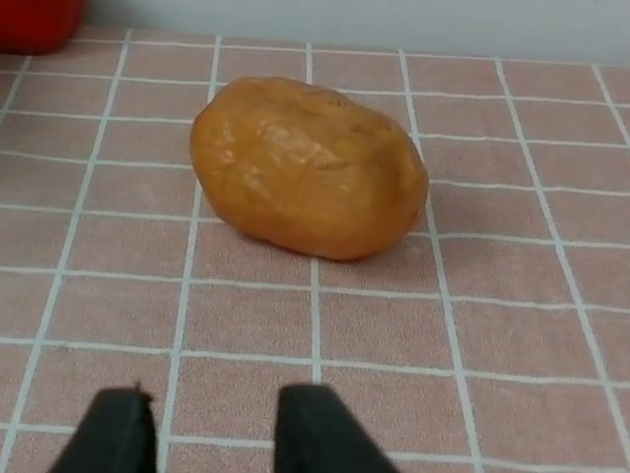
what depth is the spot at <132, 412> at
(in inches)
4.2 in

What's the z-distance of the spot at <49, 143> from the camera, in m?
0.438 m

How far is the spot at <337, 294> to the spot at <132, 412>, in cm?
27.4 cm

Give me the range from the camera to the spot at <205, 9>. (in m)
0.537 m

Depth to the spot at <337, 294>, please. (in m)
0.379 m

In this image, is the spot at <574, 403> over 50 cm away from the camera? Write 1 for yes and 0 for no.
0

